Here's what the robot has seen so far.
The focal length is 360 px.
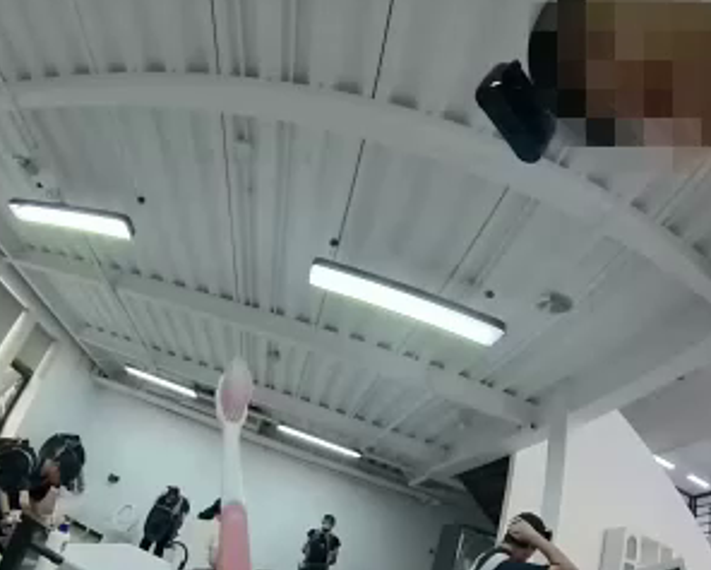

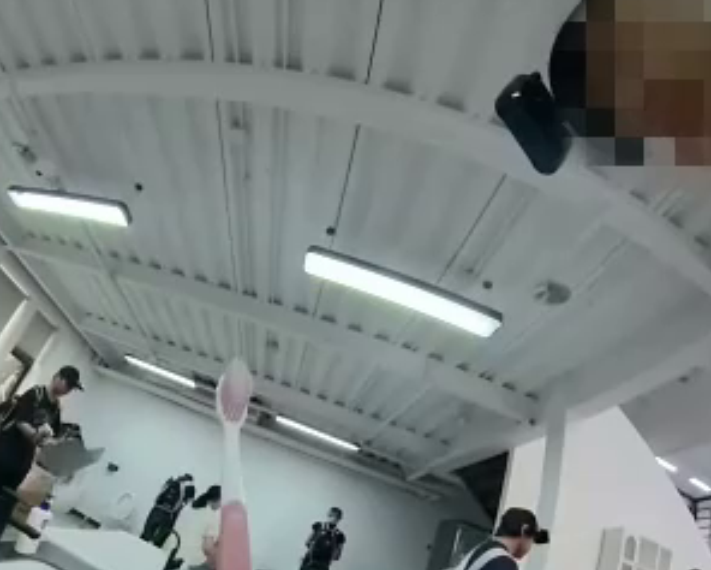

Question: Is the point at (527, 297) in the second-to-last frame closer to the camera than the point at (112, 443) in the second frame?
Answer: yes

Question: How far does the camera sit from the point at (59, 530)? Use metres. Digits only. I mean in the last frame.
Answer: 1.32

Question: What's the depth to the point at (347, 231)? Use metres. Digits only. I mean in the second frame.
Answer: 2.38

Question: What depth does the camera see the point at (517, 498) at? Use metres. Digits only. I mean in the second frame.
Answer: 3.09

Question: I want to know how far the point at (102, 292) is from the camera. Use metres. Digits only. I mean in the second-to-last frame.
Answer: 3.45

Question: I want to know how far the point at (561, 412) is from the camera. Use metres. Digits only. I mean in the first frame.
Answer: 2.81

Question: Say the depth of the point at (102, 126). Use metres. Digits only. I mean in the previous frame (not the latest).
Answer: 1.92

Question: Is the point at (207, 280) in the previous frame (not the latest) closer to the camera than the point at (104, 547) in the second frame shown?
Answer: no

